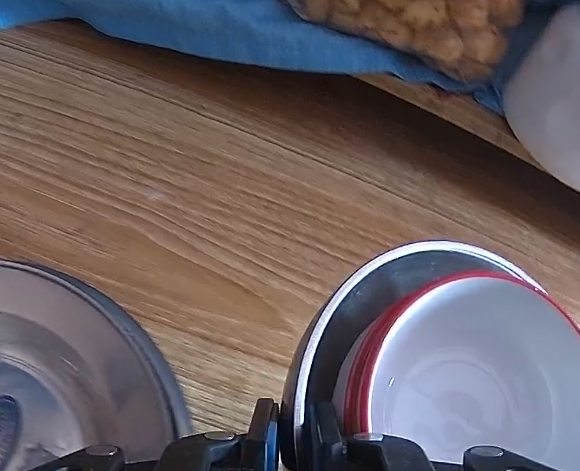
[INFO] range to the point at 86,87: 34.0cm
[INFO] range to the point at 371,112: 42.0cm
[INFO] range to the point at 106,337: 21.3cm
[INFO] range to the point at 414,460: 9.0cm
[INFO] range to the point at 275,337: 27.1cm
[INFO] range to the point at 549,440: 14.8cm
